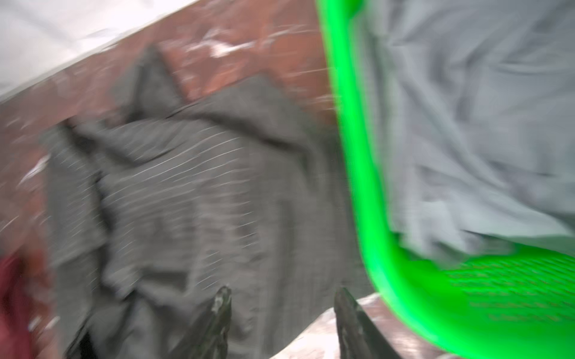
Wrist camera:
Input: Which vertical direction in the frame moves the gripper toward the green basket at pixel (358, 156)?
Output: up
Input: Name the horizontal side of the gripper, as seen in the picture, where the green basket at pixel (358, 156) is.
Output: right
Input: From the gripper, is the light grey garment at pixel (466, 124) toward the right or left edge of the image?
Output: right
Input: If the camera-carrying gripper advances 10 centimeters, do the fingertips travel past the point even with the green basket at pixel (358, 156)? True or false?
Output: true
Input: Would the gripper fingertips overshoot the light grey garment at pixel (466, 124) given a forward move of 7 centimeters? True or false?
Output: false
Input: Which vertical direction in the image should the gripper move in to line up with the light grey garment at pixel (466, 124)?
Output: up
